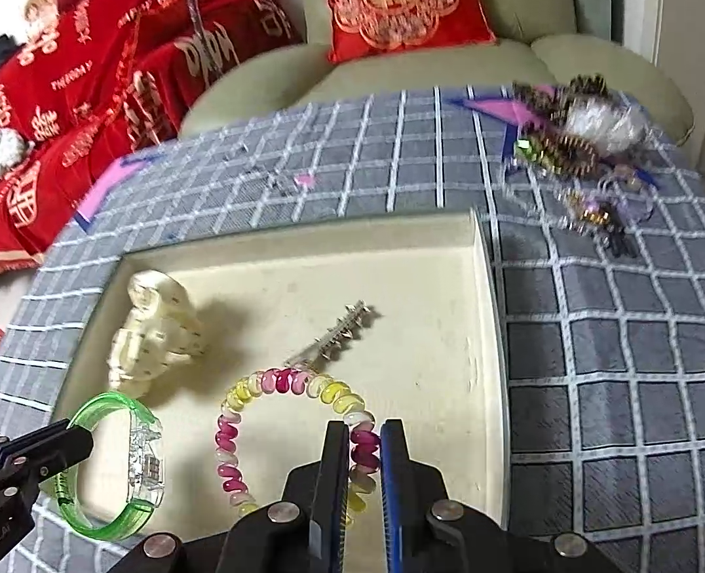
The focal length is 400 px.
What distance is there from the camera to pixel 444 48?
80.2 cm

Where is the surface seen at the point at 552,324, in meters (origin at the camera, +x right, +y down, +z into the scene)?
(0.119, 0.020, 0.218)

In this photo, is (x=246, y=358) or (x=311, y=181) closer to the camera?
(x=246, y=358)

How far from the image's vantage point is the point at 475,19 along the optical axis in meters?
0.781

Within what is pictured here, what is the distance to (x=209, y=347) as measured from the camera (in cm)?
26.1

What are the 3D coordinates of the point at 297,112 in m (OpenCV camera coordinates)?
(-0.070, -0.222, 0.475)

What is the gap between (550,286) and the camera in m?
0.235

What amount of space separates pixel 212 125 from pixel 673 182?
0.736 metres

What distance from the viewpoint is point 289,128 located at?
446 millimetres

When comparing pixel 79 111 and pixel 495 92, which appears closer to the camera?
pixel 495 92

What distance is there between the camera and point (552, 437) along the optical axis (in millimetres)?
178

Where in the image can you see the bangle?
[109, 469]

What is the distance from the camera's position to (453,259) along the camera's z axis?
264 mm

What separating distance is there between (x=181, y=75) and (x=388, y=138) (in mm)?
730

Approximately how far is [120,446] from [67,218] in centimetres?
128.7

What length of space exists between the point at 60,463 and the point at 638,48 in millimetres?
1389

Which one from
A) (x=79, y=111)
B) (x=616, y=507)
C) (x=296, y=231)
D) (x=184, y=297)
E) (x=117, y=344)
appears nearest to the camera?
(x=616, y=507)

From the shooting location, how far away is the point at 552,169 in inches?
11.63
